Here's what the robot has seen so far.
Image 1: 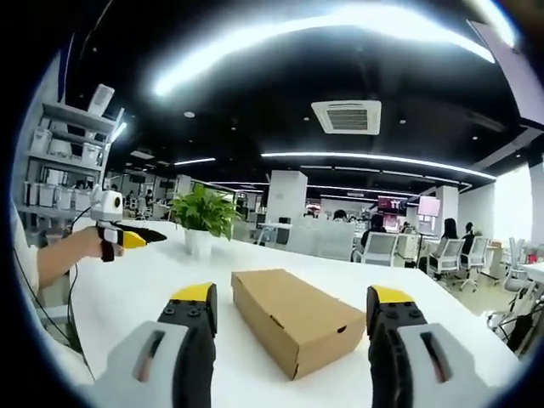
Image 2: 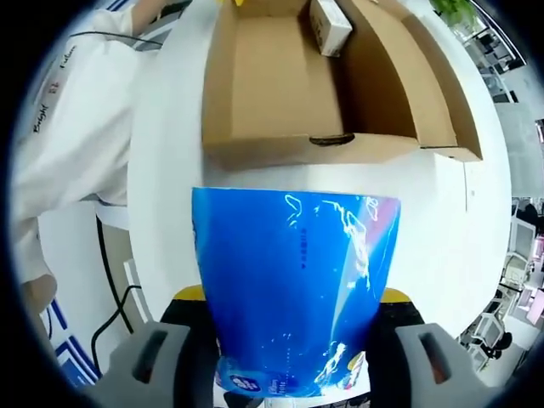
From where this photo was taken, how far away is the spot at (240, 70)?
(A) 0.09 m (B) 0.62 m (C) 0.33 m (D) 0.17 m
D
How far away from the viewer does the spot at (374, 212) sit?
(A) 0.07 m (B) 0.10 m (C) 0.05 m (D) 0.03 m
A
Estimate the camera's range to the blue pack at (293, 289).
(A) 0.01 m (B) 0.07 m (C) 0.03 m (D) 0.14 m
B
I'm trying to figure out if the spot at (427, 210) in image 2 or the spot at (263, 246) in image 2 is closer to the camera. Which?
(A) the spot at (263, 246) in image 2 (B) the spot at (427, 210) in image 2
A
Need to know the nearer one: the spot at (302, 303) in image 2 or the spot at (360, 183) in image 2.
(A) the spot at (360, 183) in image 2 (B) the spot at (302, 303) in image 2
B
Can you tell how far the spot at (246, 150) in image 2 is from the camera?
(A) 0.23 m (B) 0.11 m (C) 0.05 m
B
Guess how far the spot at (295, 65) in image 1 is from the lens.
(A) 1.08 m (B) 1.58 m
B
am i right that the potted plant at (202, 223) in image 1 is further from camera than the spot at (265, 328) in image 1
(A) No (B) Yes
B
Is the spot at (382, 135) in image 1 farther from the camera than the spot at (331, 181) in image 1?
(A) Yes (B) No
B
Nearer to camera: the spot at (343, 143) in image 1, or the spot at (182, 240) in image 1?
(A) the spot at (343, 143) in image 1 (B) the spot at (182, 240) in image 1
B
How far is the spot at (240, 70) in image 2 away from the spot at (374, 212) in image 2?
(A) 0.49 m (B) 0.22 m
B
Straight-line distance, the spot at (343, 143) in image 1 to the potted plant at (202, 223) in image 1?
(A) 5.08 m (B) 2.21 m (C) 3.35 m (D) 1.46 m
C
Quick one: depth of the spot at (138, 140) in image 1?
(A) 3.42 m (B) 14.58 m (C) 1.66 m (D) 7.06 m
A
